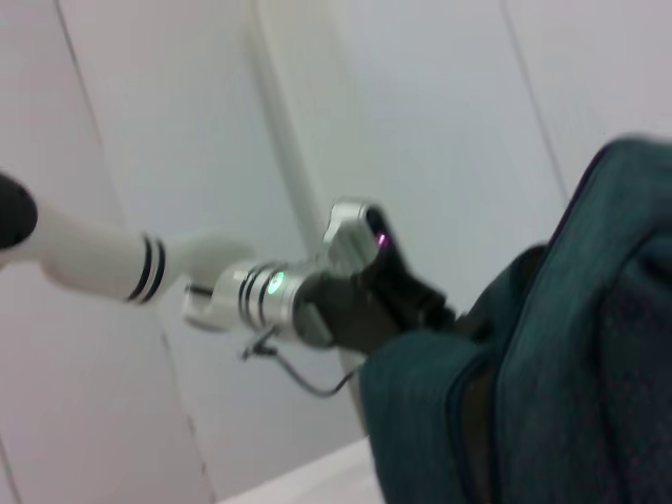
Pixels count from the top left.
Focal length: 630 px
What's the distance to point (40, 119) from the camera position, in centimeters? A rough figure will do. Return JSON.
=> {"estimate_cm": 130}
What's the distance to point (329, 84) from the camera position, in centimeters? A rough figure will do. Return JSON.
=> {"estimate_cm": 110}
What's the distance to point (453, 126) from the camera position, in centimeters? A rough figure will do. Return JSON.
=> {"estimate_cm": 83}
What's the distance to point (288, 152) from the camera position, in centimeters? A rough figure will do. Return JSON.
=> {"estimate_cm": 135}
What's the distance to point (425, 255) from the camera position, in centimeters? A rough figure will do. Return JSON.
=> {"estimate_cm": 97}
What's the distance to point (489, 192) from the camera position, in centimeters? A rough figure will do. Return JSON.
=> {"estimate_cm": 80}
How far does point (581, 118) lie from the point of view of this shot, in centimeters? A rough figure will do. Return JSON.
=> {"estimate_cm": 65}
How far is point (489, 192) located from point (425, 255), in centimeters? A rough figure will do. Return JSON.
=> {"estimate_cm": 20}
